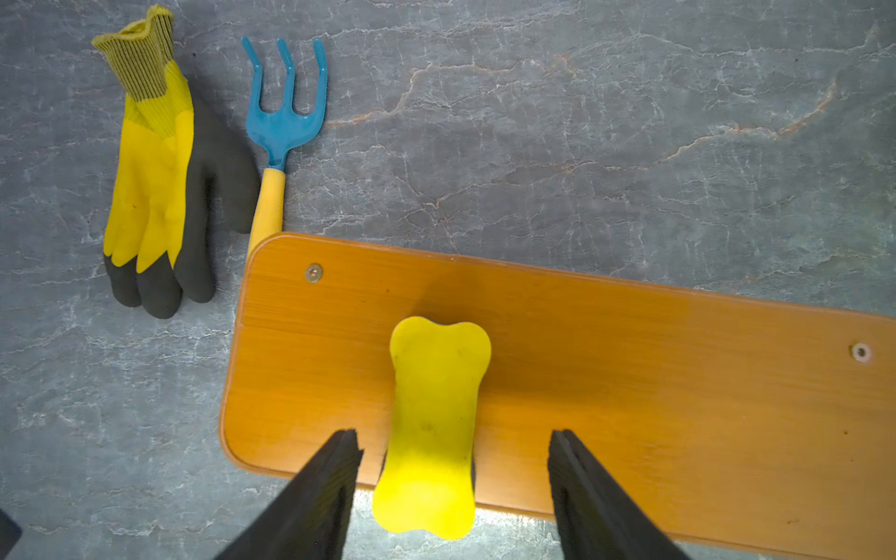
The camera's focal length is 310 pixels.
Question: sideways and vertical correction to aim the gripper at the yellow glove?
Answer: Left 22.7 cm, up 5.6 cm.

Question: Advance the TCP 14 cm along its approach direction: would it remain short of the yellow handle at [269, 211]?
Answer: Yes.

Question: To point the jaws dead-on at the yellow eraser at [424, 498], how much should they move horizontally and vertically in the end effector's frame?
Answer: Left 1.0 cm, down 3.0 cm.

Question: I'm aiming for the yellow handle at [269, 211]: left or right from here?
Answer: Left.

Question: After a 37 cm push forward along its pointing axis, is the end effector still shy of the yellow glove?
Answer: No.

